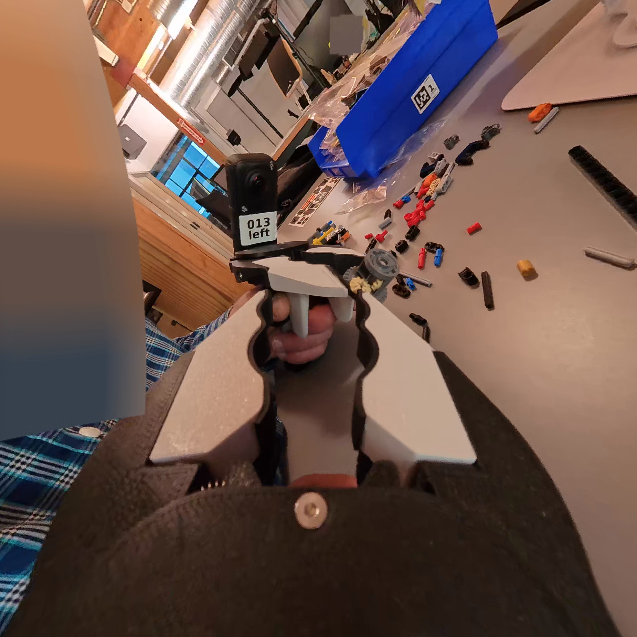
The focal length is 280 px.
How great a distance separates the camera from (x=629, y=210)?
0.487ft

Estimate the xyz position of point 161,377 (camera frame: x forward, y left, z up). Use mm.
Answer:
(80, 46, -17)

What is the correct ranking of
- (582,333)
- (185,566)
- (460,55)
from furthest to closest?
(460,55)
(582,333)
(185,566)

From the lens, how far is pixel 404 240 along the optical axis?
0.998 feet

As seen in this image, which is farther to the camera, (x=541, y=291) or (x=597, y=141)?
(x=597, y=141)

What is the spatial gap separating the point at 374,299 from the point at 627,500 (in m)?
0.116

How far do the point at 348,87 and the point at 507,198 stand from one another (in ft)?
1.163

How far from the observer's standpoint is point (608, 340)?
0.430 feet

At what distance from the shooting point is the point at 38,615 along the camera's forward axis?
1.59 inches

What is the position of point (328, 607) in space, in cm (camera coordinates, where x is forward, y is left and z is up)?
(3.9, -0.1, -4.1)

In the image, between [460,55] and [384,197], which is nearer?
[384,197]

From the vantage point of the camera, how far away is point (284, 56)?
187.9 centimetres

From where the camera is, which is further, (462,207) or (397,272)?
(462,207)

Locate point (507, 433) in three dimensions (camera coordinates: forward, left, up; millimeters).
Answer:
(68, -46, -28)

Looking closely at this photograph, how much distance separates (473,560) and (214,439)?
54 millimetres

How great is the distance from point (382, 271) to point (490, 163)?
218mm

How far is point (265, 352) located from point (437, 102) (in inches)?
20.90

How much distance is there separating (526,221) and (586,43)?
21.2 cm

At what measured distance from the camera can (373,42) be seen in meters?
4.104

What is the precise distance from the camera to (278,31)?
163.0cm

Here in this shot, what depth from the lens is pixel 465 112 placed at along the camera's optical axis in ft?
1.208

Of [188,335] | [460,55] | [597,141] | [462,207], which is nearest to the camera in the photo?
[597,141]

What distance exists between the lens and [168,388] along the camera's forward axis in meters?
0.077
